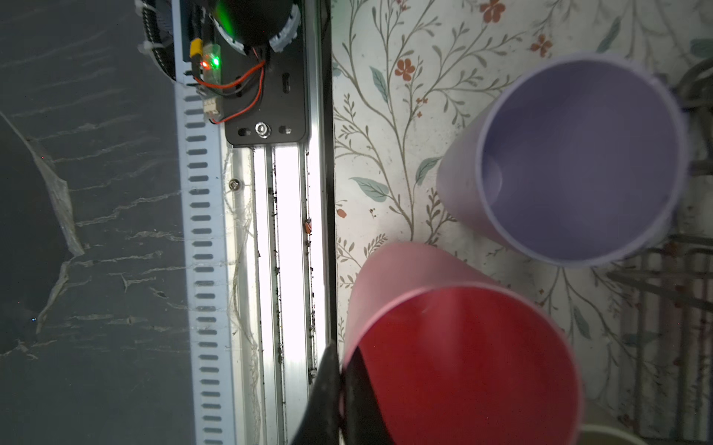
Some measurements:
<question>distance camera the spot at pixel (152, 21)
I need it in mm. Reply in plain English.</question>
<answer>Around 217 mm.</answer>
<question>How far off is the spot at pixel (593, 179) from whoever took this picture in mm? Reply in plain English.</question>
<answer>Estimated at 125 mm.</answer>
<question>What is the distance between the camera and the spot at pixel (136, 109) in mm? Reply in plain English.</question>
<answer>About 223 mm.</answer>
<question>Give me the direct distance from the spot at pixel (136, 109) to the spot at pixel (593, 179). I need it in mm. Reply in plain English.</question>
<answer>My estimate is 334 mm.</answer>
